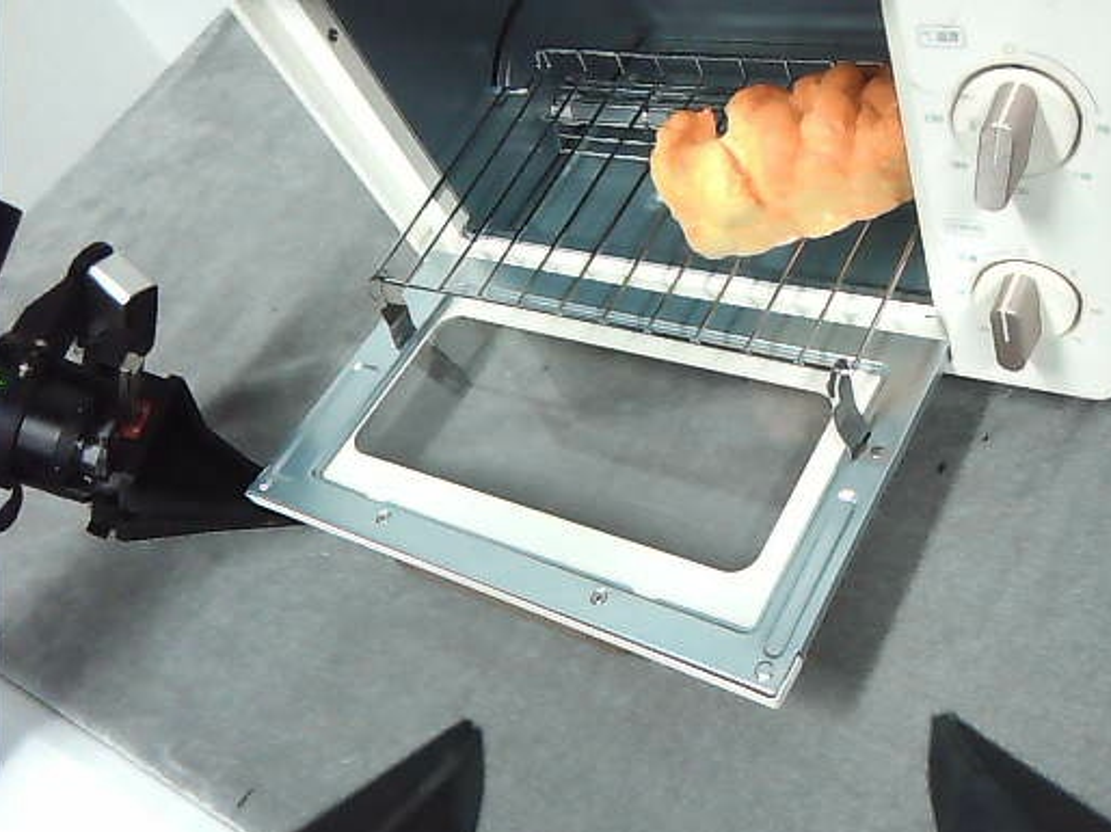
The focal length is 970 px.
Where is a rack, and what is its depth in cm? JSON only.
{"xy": [545, 217], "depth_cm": 51.1}
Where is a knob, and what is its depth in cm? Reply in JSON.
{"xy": [1016, 117], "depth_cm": 26.4}
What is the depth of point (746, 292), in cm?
43.1
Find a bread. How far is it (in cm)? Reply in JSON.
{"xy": [809, 160], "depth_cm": 35.4}
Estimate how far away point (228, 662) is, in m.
0.47
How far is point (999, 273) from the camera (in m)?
0.33
